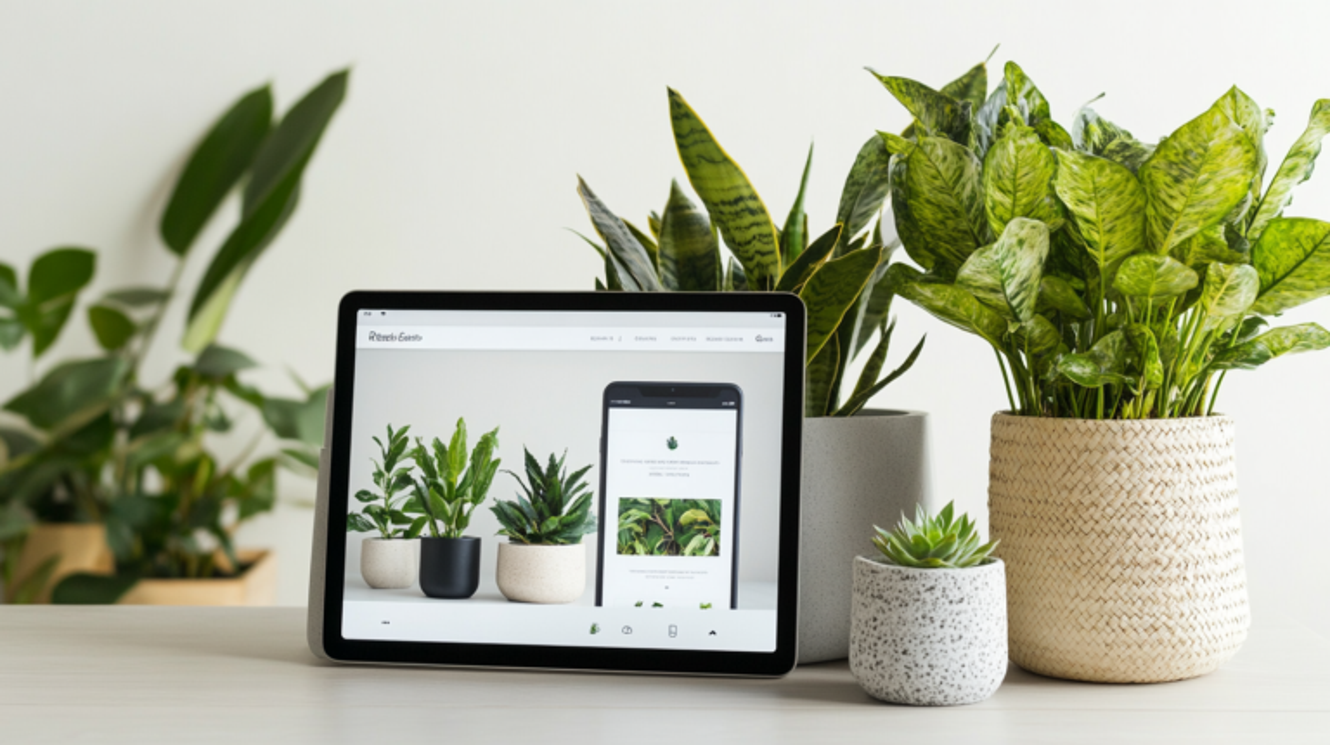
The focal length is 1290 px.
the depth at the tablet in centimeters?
roughly 68.3 cm
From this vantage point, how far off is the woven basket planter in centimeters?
roughly 63.4 cm
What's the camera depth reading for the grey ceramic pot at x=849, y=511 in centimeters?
roughly 69.7 cm
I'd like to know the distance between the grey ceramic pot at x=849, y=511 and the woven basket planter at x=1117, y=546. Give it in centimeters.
roughly 13.8 cm
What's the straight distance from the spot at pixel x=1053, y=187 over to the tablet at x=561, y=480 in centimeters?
roughly 28.8 cm
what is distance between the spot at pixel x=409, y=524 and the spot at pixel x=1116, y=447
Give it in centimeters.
roughly 36.5 cm
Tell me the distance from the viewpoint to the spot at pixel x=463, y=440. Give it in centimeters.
roughly 69.3 cm
